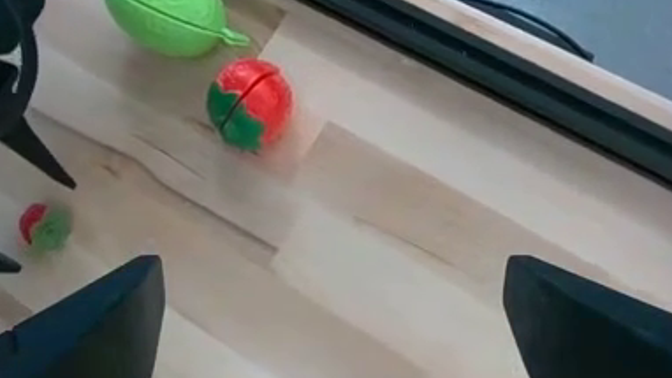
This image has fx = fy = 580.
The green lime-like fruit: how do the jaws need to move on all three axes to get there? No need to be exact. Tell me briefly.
The fingertips need to go 3 in left, 2 in up and 8 in forward.
